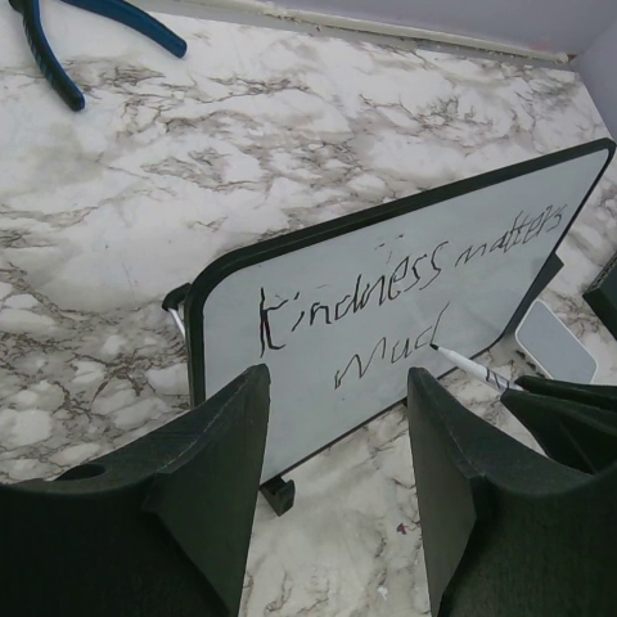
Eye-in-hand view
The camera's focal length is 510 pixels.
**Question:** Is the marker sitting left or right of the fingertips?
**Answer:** right

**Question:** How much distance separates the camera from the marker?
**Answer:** 33.9 cm

